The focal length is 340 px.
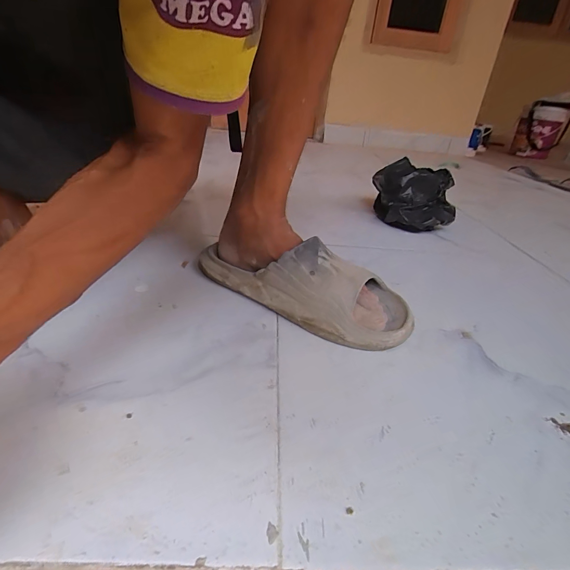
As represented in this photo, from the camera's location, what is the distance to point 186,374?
33.5 cm

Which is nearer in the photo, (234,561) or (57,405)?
(234,561)

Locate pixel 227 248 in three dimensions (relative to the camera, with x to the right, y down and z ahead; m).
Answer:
(-0.080, -0.051, 0.475)

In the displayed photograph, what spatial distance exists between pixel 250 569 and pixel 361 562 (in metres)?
0.068

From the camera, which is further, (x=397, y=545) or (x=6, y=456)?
(x=6, y=456)

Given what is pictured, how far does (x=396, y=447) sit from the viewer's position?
284 millimetres

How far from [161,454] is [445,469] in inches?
8.63

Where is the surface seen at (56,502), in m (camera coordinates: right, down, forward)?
(-0.150, 0.143, 0.226)

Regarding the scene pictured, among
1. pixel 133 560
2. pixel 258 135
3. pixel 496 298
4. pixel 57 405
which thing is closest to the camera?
pixel 133 560

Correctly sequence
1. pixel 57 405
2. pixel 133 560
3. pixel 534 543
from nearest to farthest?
1. pixel 133 560
2. pixel 534 543
3. pixel 57 405

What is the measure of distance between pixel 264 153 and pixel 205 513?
1.094 ft

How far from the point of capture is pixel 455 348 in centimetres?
40.6

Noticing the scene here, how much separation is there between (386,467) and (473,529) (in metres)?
0.064

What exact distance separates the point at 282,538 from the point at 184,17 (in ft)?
1.092

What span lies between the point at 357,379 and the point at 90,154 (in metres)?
0.353

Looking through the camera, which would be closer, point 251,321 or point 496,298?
point 251,321

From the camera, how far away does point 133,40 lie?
0.764 ft

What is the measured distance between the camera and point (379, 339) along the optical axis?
0.369 meters

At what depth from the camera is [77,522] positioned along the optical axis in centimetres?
21.7

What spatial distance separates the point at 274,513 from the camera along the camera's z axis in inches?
9.13

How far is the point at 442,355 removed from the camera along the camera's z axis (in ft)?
1.285

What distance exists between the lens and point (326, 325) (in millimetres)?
387

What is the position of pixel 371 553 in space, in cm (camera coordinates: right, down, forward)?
(5.4, 16.9, 21.7)
